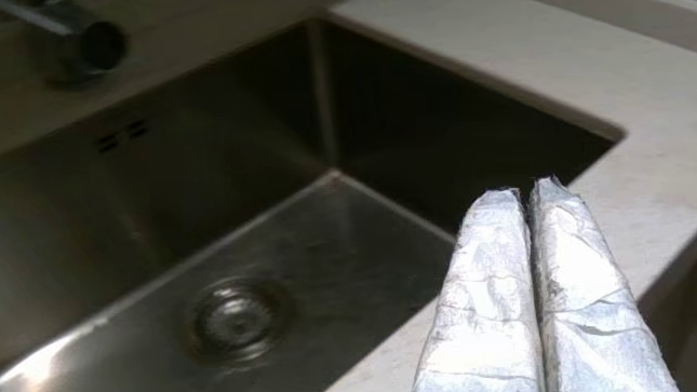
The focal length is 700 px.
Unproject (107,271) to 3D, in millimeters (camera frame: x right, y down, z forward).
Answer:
(-241, 79, 762)

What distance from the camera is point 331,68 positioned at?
83.2 centimetres

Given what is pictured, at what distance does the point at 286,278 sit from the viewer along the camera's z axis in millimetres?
796

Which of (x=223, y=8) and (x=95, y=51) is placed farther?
(x=223, y=8)

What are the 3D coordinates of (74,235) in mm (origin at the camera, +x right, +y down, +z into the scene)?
(-256, 40, 718)

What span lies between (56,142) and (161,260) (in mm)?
182

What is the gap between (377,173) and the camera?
862 millimetres

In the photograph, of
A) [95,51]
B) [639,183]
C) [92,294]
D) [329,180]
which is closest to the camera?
[639,183]

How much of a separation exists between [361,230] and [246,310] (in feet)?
0.54

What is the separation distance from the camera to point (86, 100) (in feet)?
2.28

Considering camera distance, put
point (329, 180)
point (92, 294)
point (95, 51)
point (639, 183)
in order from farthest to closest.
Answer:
point (329, 180) → point (92, 294) → point (95, 51) → point (639, 183)

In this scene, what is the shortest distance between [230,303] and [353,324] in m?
0.14

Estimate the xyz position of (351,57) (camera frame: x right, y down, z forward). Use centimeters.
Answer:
(0.6, -15.0, 79.8)

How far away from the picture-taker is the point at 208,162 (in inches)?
31.17

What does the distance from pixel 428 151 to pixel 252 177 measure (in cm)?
20.8

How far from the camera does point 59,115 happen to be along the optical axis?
0.68 meters

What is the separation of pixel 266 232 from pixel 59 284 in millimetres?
227

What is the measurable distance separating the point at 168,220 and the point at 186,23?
208 millimetres

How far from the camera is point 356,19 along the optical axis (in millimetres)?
772

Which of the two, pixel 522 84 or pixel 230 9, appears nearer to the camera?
pixel 522 84

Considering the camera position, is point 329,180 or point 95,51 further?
point 329,180

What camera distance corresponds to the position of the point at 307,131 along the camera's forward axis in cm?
87.2

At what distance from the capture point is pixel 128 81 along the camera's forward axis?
2.358ft
